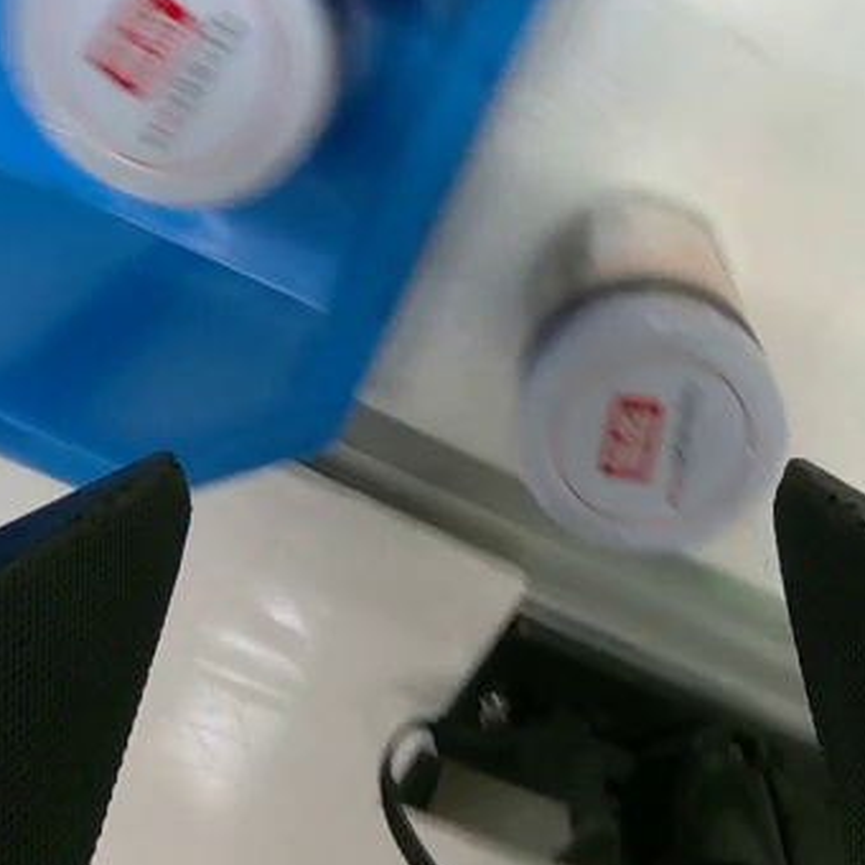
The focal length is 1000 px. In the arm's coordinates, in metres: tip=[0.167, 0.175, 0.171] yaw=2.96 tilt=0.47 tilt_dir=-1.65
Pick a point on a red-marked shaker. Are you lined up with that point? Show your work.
Red-marked shaker: pixel (169, 39)
Spot straight below the gripper: (530, 204)
Error right in the picture ≈ -0.064 m
Error up in the picture ≈ 0.057 m
Picture right, in the arm's axes = (cos(yaw), sin(yaw)) = (cos(2.96), sin(2.96)) = (-0.984, 0.181)
Picture up, in the arm's axes = (-sin(yaw), cos(yaw)) = (-0.181, -0.984)
Move = error right · picture right + error up · picture up = -0.064 · (-0.984, 0.181) + 0.057 · (-0.181, -0.984) = (0.053, -0.068) m
New position = tip + move = (0.167, 0.175) + (0.053, -0.068) = (0.220, 0.107) m
Length of the move = √(0.053² + (-0.068)²) = 0.086 m
Lined up (within 0.02 m)? 0.086 ≥ 0.02, so no
